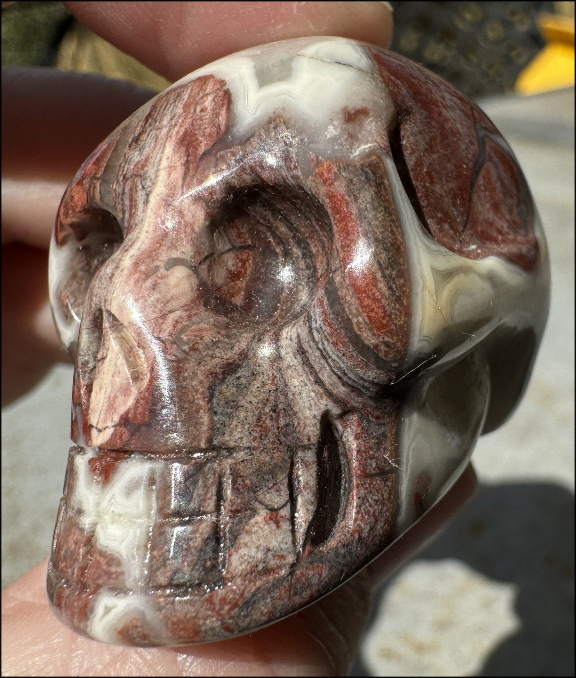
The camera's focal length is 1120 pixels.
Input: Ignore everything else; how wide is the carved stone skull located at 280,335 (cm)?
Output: about 3.7 centimeters
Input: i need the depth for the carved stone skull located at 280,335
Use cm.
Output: about 8.5 centimeters
